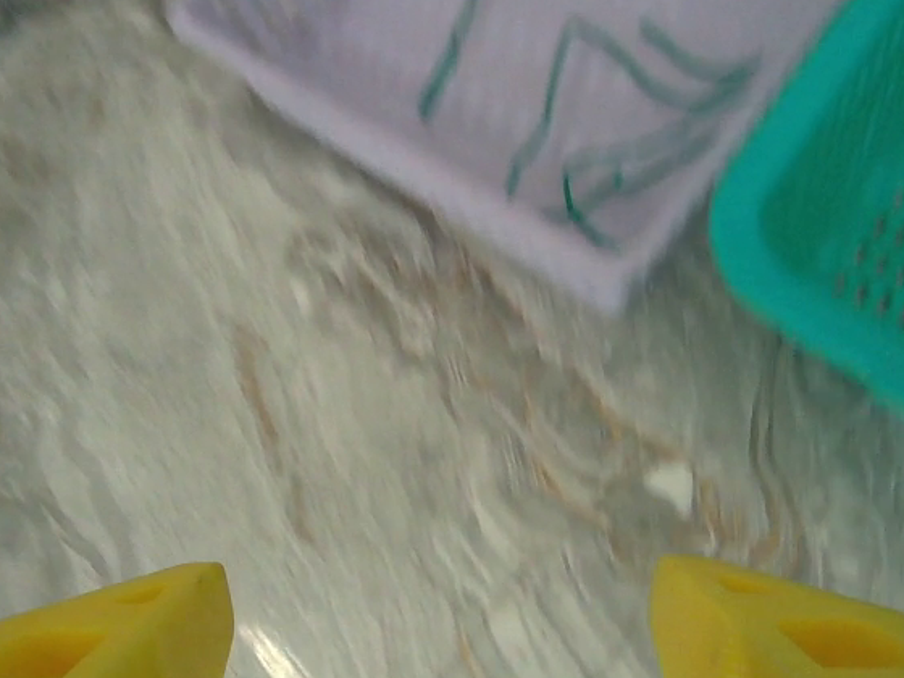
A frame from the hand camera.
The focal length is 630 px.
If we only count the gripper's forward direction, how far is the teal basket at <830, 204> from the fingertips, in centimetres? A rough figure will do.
Counting only the direction the gripper points, the teal basket at <830, 204> is ahead of the jaw tips by 19 cm.
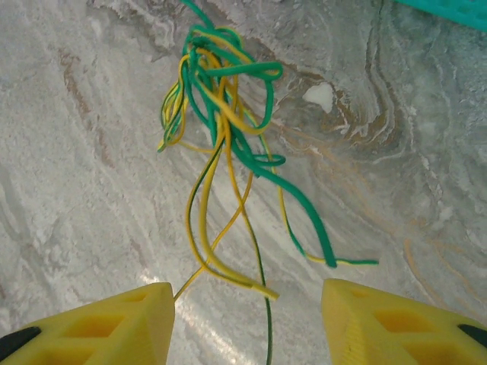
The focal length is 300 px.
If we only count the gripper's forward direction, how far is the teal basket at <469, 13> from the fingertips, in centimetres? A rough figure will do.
Counting only the direction the gripper points, the teal basket at <469, 13> is ahead of the jaw tips by 12 cm.
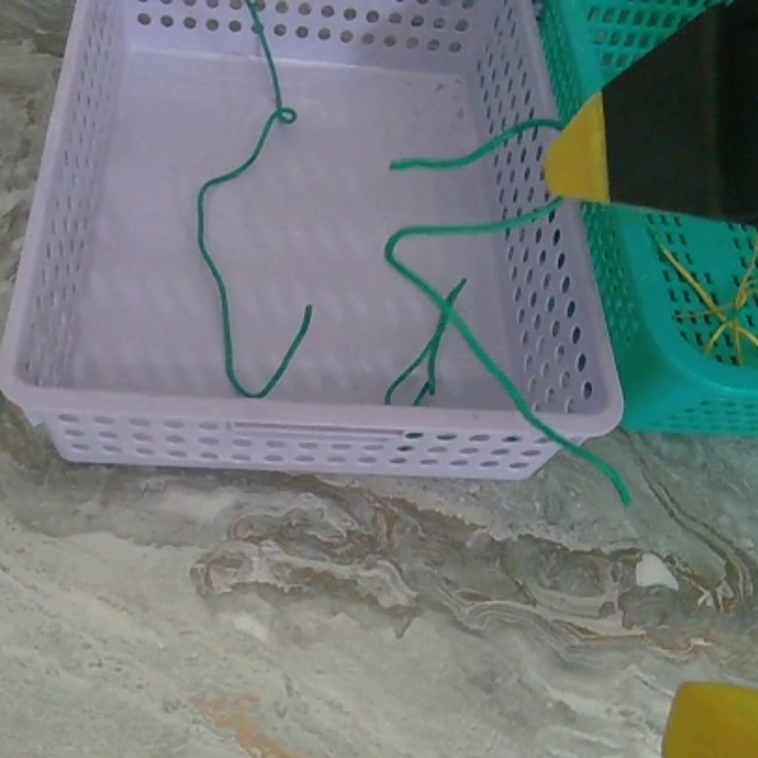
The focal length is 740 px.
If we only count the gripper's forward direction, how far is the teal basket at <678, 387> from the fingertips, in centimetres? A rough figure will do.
Counting only the direction the gripper points, the teal basket at <678, 387> is ahead of the jaw tips by 23 cm.
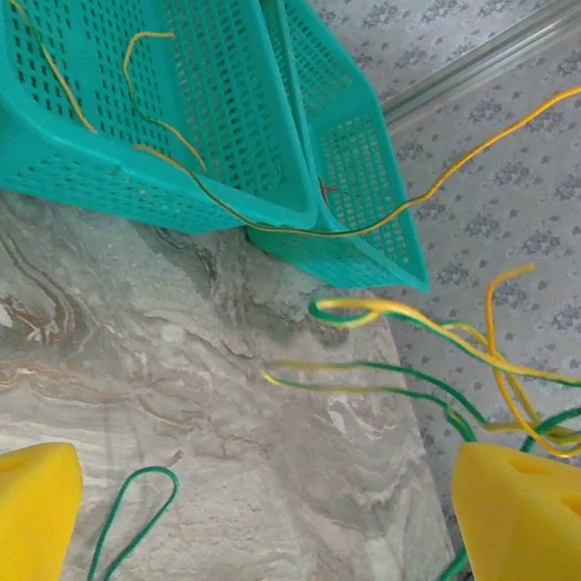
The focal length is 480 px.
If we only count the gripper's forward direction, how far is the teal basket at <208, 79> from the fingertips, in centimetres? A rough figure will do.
Counting only the direction the gripper points, the teal basket at <208, 79> is ahead of the jaw tips by 42 cm.
